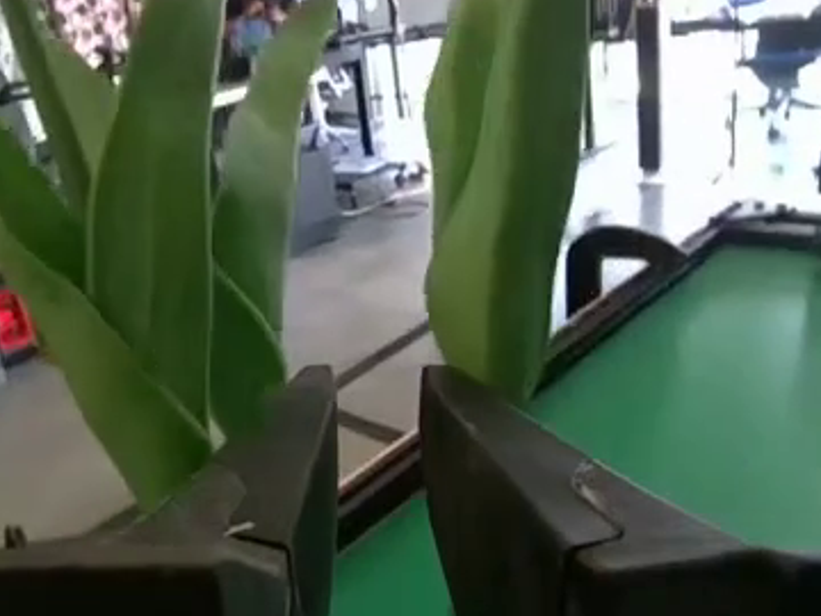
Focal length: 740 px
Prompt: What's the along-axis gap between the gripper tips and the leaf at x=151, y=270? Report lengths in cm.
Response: I'd say 2.8 cm.

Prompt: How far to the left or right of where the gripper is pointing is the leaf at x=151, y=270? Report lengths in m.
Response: Estimate: 0.038 m left.

